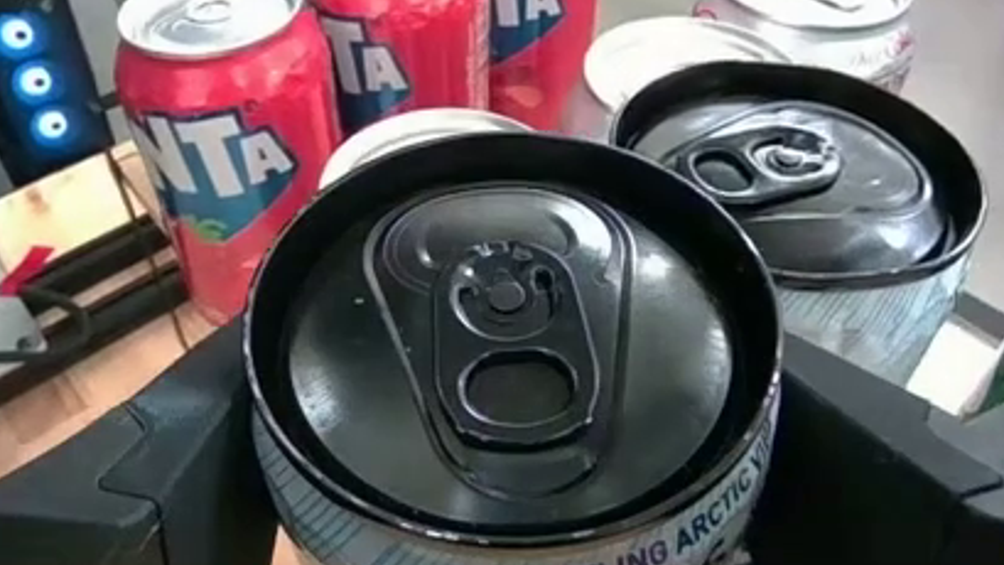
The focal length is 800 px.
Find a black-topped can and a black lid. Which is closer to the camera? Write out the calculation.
Black-topped can: pixel (516, 327), depth ≈ 8.2 cm
Black lid: pixel (838, 173), depth ≈ 12.6 cm
Comparison: 8.2 < 12.6
Closer to the camera: black-topped can
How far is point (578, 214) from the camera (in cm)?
9.2
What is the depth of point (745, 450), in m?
0.07
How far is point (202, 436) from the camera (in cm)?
7.0
